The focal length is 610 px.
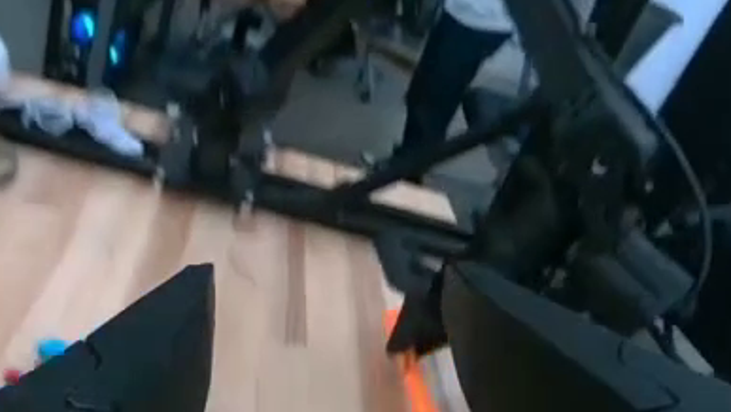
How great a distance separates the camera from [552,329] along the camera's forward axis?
8.2 centimetres

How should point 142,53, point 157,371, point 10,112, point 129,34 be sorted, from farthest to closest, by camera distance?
point 142,53
point 129,34
point 10,112
point 157,371

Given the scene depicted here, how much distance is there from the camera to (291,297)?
619 mm

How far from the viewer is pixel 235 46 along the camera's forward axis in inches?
124.50

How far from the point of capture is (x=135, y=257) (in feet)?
1.89

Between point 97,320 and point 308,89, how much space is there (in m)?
3.18

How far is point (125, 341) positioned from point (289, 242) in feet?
2.08

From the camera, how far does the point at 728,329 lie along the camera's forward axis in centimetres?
250.1

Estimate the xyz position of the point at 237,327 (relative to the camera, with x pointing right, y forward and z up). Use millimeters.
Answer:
(-119, 553, -111)

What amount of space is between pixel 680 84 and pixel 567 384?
326.1 cm

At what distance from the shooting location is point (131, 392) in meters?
0.06

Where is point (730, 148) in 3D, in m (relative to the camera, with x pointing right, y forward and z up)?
(1.431, 2.637, 0.233)

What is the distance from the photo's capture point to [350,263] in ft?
2.34

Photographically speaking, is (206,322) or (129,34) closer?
(206,322)

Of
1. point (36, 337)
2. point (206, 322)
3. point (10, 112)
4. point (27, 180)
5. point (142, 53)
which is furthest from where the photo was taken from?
point (142, 53)

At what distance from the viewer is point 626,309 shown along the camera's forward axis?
466 mm

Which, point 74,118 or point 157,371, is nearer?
point 157,371

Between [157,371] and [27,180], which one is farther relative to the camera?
[27,180]

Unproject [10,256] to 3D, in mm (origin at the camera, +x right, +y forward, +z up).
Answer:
(-320, 514, -46)

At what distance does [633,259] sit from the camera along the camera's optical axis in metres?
0.47

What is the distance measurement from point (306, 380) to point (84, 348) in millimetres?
482

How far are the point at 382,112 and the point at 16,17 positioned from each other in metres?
2.10

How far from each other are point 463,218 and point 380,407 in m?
0.41
